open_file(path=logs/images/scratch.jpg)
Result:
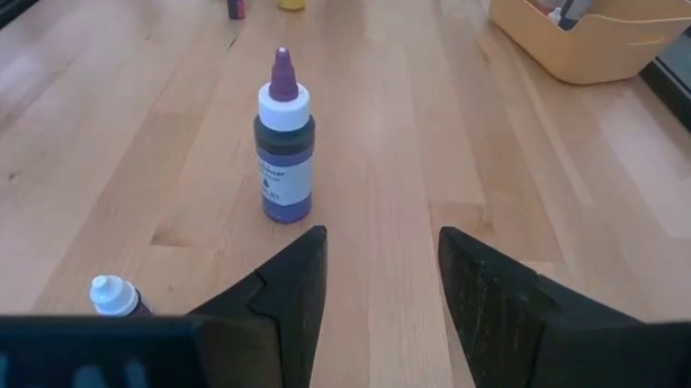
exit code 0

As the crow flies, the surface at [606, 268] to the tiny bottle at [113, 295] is 297 mm.
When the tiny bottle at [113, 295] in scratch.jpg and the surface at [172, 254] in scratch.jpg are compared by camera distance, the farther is the surface at [172, 254] in scratch.jpg.
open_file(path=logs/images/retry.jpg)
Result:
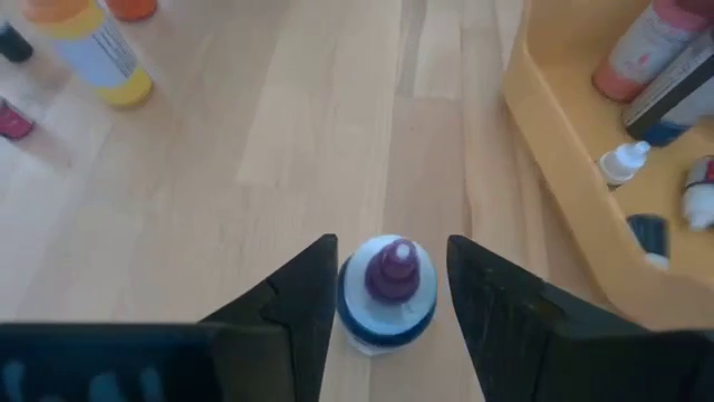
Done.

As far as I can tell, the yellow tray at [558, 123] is 180 mm from the camera.
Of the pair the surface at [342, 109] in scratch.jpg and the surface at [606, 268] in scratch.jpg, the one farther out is the surface at [342, 109] in scratch.jpg.
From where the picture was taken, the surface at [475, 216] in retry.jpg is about 204 mm away.
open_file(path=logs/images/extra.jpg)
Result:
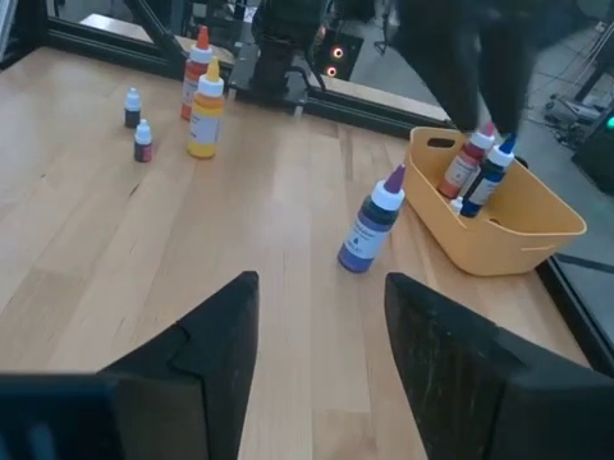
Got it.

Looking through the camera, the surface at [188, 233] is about 391 mm away.
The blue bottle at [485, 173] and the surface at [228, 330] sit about 507 mm from each other.
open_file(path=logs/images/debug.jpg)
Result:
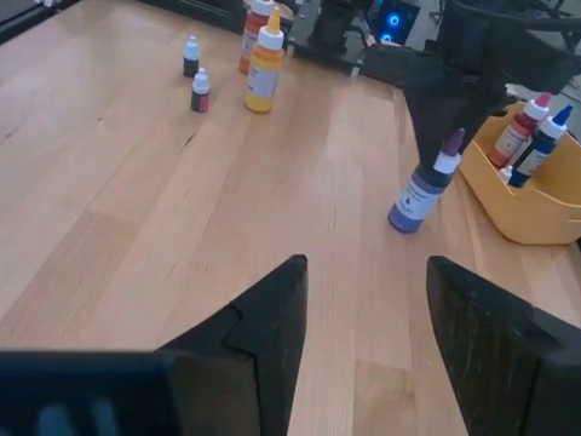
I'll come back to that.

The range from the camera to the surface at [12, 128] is 370 mm.
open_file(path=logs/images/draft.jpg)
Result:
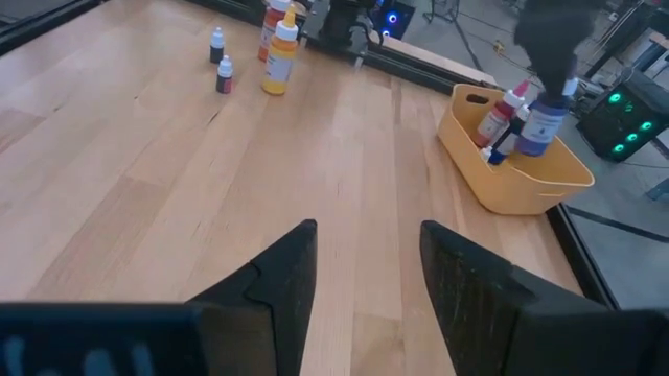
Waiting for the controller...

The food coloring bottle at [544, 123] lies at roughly 386 mm from the camera.
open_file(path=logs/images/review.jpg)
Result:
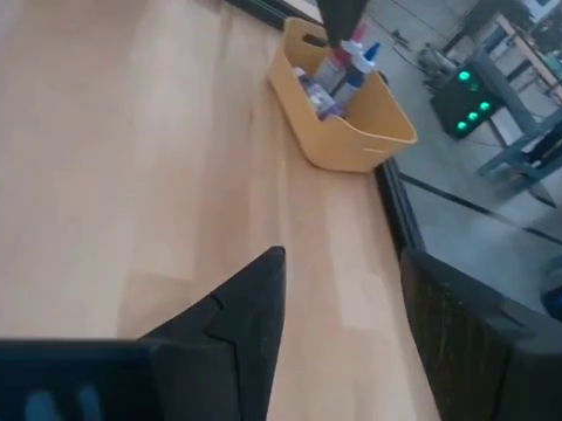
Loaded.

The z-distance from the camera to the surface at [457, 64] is 3393 mm.
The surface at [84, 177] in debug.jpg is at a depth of 349 mm.
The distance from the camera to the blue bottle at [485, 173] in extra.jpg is 516 mm.
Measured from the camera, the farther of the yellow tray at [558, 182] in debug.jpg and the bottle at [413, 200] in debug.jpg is the yellow tray.
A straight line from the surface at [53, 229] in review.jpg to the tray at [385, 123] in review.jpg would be 394 mm long.
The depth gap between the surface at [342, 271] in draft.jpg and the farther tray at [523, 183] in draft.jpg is 78 mm.
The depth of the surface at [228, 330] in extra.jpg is 73 mm.
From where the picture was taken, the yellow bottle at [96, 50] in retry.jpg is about 200 mm away.
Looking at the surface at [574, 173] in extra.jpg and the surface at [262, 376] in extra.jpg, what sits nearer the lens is the surface at [262, 376] in extra.jpg.
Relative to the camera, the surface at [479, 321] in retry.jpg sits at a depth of 85 mm.
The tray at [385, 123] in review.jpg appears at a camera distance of 494 mm.
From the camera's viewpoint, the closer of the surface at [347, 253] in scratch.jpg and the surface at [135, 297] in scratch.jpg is the surface at [135, 297] in scratch.jpg.
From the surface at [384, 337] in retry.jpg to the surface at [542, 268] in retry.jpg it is 118 mm.
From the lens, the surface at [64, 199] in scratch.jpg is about 244 mm away.
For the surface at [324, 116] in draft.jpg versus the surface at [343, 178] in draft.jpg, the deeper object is the surface at [324, 116] in draft.jpg.
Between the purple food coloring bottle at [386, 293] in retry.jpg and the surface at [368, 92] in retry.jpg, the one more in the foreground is the purple food coloring bottle at [386, 293] in retry.jpg.
